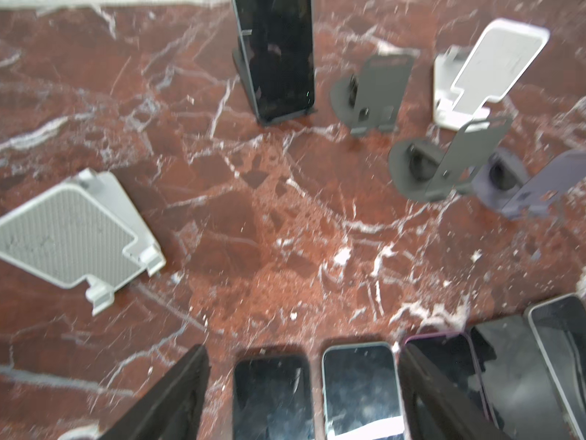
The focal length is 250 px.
Q: Quick one: is the gripper right or left of the black-screened phone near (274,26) in the frame?
A. right B. left
A: A
Q: I need the black-screened phone at the white phone stand near (475,77). Do I move it left or right in the picture?
A. left B. right
A: B
Q: Would the fingertips stop short of being level with the black-screened phone if the gripper moved 10 centimeters the way it points?
A. No B. Yes
A: B
